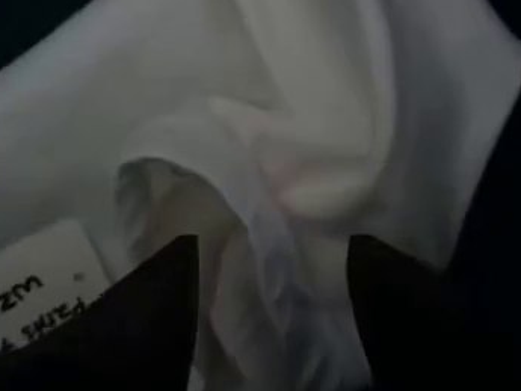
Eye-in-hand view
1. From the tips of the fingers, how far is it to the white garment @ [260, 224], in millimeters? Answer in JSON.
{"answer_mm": 15}
